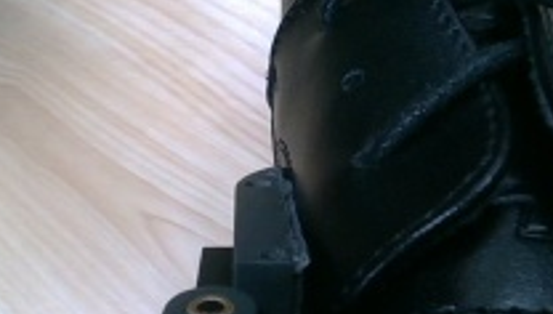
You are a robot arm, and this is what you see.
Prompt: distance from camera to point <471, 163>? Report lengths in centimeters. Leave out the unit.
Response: 7.2

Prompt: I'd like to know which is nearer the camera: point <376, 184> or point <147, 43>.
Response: point <376, 184>

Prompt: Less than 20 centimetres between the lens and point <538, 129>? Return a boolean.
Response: true

